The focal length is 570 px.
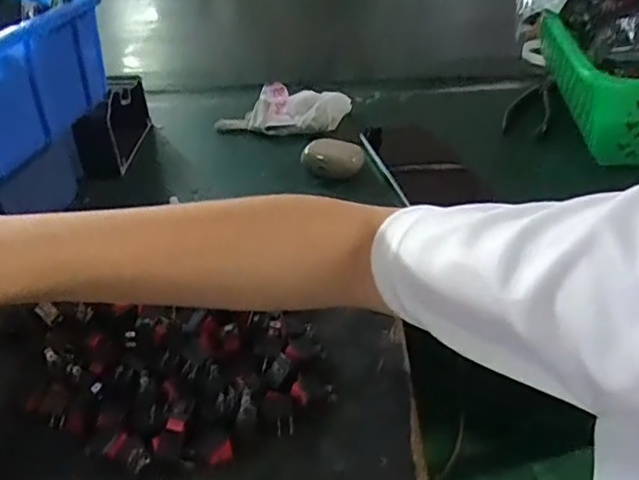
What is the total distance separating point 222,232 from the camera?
27.6 cm

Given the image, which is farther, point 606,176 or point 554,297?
point 606,176

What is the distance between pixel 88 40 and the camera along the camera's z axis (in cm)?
43.1

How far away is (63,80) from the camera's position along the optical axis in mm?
420

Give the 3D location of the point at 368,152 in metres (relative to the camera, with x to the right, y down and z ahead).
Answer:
(0.048, -0.086, 0.562)

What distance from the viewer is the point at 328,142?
54.9cm

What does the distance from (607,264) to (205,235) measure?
0.174m

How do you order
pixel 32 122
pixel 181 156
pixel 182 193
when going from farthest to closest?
pixel 181 156 > pixel 182 193 > pixel 32 122

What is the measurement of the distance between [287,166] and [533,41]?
0.416m

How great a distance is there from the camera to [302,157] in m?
0.557

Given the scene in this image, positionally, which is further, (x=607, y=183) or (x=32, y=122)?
(x=607, y=183)

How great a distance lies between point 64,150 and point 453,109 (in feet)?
1.470

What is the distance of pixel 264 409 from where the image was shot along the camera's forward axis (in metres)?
0.333

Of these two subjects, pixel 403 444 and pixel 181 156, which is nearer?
pixel 403 444

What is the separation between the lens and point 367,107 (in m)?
0.686

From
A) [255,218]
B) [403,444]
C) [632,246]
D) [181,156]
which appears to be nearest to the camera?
[632,246]

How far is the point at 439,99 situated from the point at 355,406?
0.456 metres

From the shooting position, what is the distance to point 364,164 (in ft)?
1.777

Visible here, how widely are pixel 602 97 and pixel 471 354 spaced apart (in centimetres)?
29.8

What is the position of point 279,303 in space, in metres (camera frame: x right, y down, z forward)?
(-0.022, 0.035, 0.317)

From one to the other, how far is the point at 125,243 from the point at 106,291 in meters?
0.027

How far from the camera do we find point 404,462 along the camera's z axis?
31.5 centimetres

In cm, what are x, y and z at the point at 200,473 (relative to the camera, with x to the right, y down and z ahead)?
(-6.5, 12.7, 31.3)
